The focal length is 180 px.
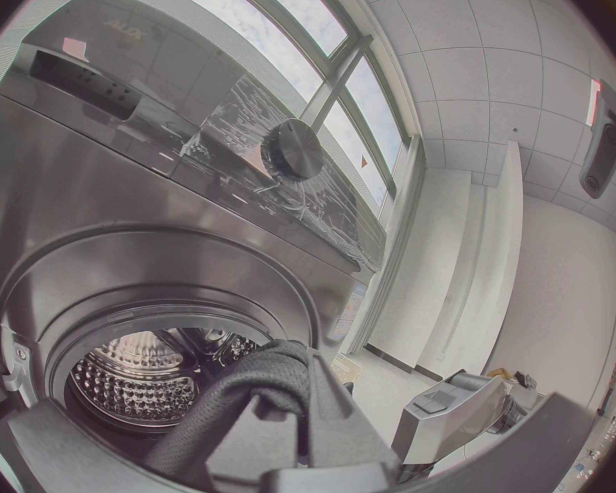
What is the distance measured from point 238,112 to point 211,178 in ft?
0.195

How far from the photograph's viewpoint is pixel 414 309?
196.2cm

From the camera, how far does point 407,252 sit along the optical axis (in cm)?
219.2

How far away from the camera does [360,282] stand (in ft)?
1.116

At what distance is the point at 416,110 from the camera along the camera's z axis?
61.95 inches

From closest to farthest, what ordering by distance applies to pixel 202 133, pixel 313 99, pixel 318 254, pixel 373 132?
pixel 202 133
pixel 318 254
pixel 313 99
pixel 373 132

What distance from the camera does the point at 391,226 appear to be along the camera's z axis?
184.7cm

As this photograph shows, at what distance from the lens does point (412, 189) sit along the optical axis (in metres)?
1.985

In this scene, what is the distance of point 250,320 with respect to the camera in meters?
0.187

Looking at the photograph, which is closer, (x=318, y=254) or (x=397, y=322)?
(x=318, y=254)

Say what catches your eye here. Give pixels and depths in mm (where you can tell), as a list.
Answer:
- washing machine (203,99): 99 mm
- cloth (255,388)

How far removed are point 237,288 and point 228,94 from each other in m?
0.176

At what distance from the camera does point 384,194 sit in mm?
1979

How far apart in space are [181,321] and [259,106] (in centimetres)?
20.2

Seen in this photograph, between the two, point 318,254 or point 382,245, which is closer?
point 318,254

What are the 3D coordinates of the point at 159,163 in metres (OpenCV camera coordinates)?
(-0.100, -0.058, 0.096)

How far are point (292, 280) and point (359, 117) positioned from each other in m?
1.605

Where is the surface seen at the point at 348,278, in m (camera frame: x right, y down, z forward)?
(0.067, 0.052, 0.298)
